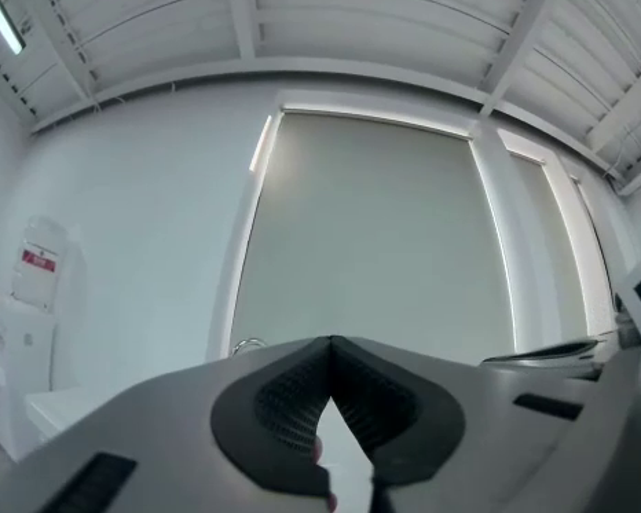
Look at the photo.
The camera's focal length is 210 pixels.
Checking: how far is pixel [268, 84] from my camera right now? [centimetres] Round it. 124cm, roughly.
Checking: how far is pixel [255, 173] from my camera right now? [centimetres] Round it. 105cm, roughly.
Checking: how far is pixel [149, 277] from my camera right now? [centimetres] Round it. 78cm, roughly.
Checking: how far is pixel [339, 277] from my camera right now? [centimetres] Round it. 98cm, roughly.
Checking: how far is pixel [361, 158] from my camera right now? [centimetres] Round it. 121cm, roughly.
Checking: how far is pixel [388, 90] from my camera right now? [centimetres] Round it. 125cm, roughly.
